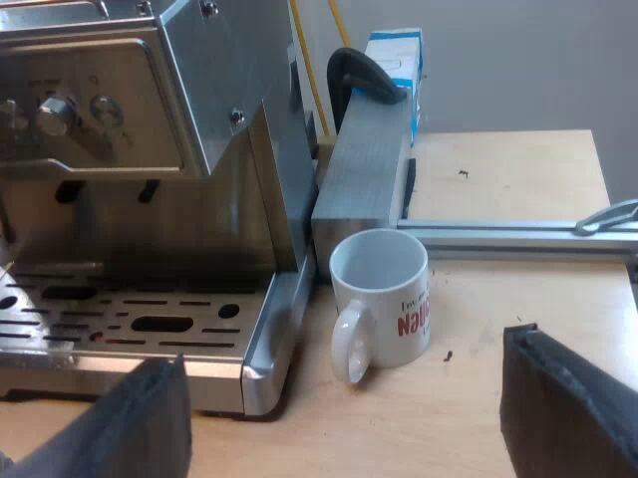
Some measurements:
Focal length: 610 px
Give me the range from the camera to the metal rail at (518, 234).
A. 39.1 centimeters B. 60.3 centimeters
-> B.
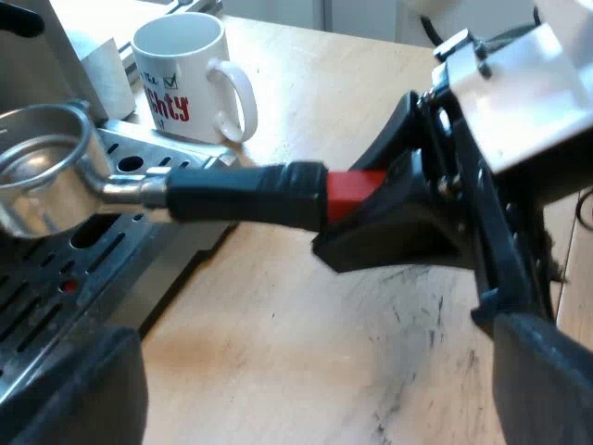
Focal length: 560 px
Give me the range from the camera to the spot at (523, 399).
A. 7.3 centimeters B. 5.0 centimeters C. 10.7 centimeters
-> C.
